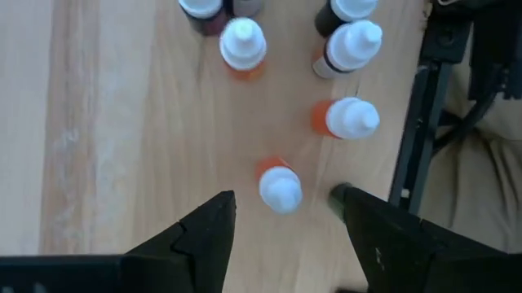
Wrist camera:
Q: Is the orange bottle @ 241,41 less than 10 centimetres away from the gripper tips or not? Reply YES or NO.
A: YES
